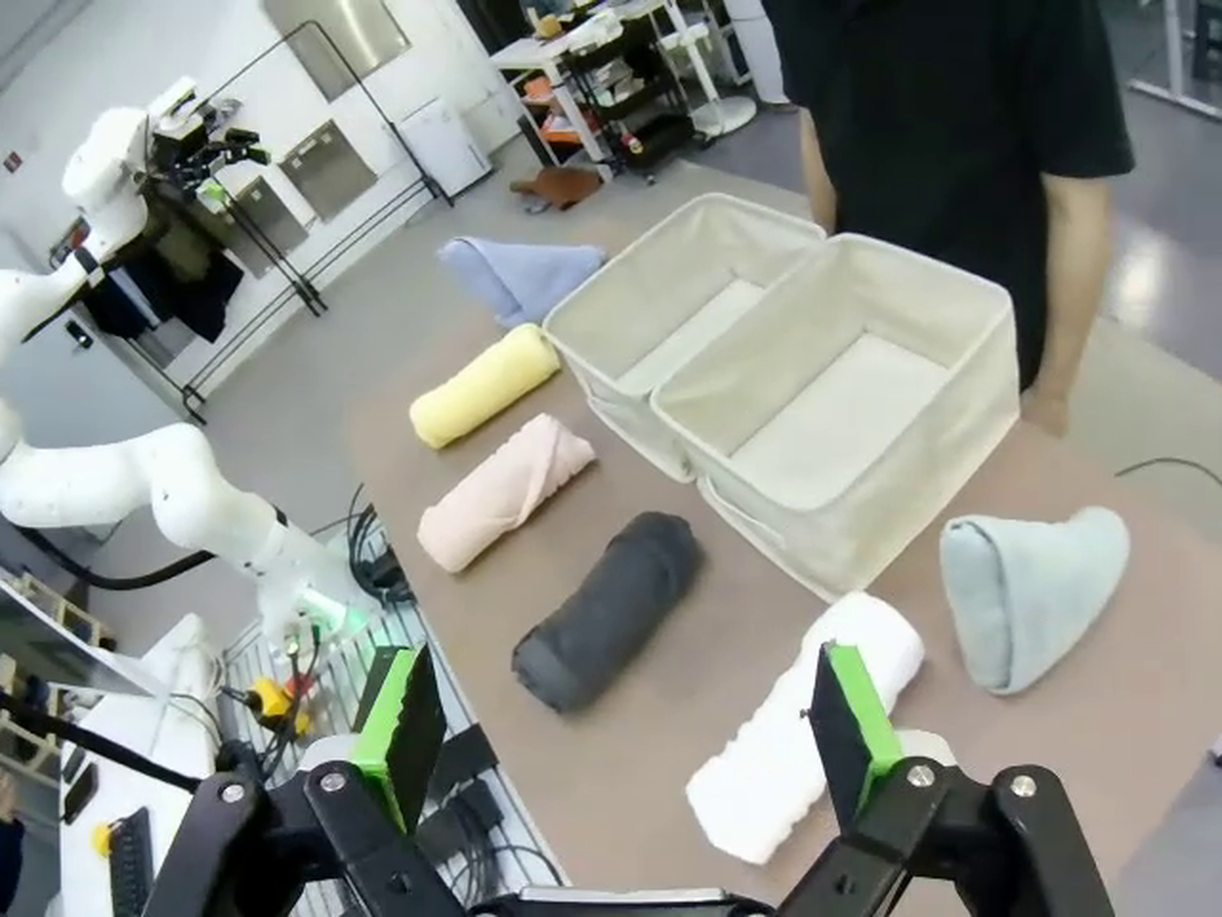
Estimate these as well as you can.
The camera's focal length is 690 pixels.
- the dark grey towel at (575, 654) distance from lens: 591 millimetres
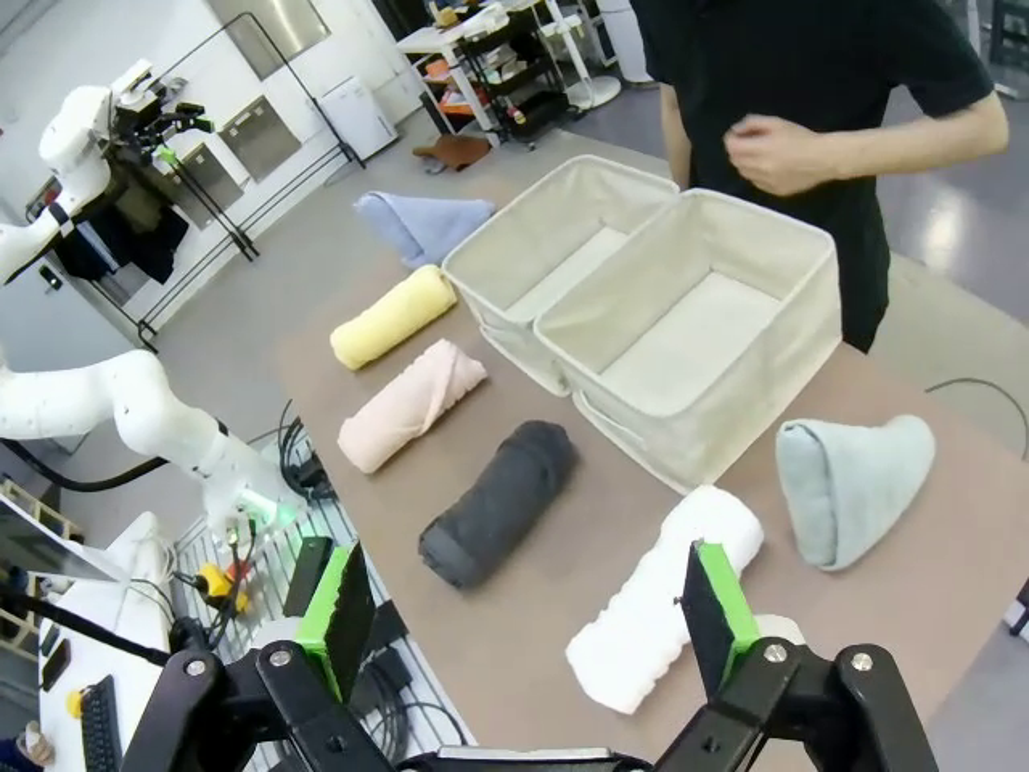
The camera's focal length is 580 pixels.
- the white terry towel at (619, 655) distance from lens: 453 millimetres
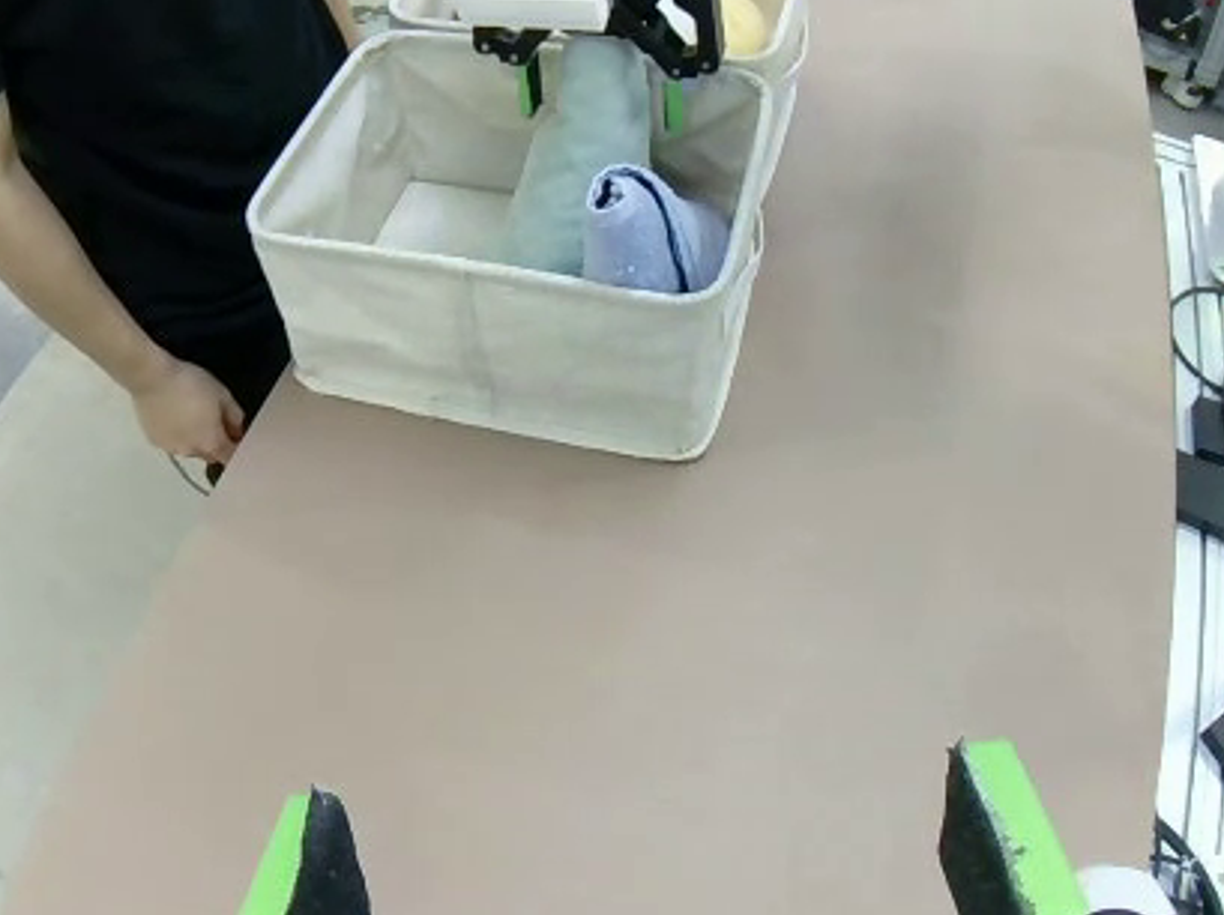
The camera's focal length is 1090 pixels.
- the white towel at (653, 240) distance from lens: 551 millimetres
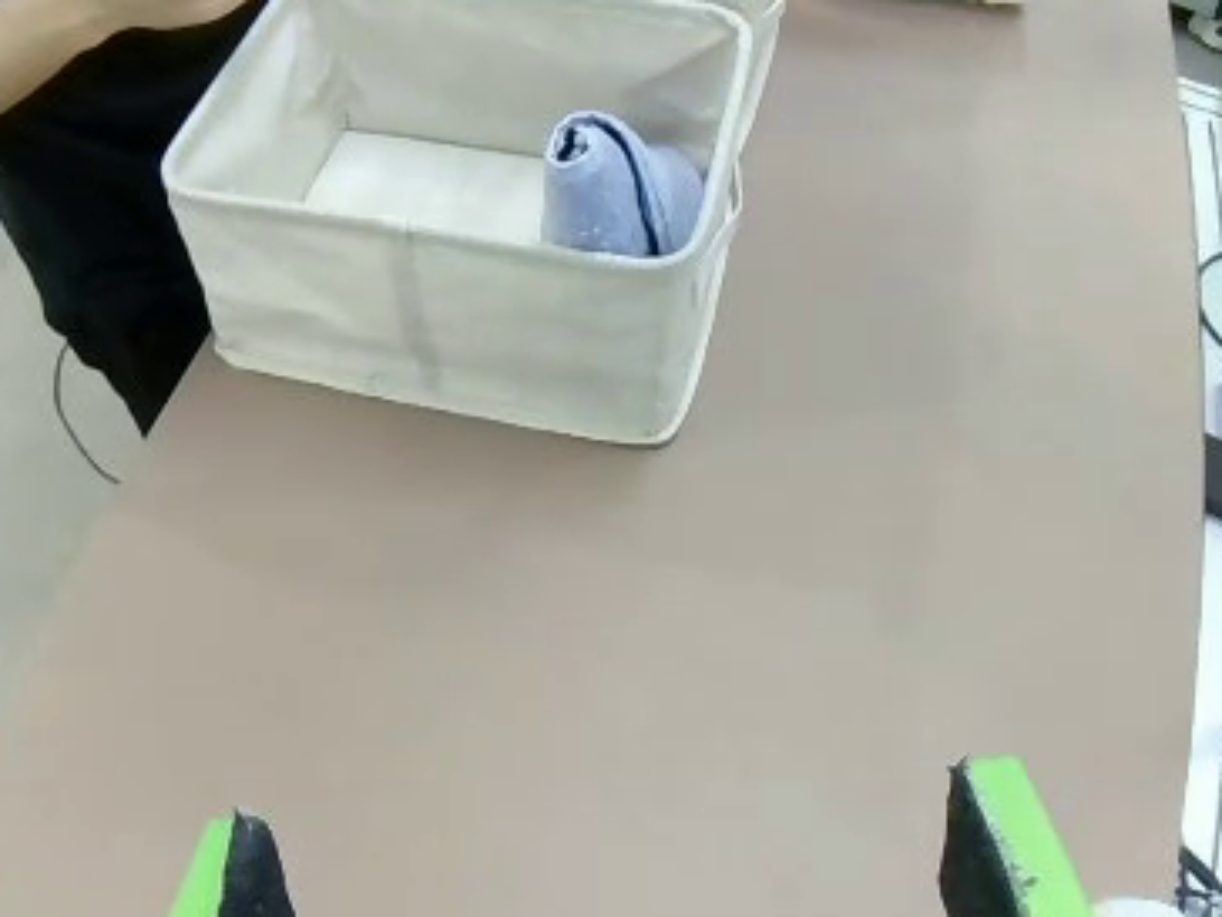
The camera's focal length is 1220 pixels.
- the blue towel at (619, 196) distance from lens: 552 millimetres
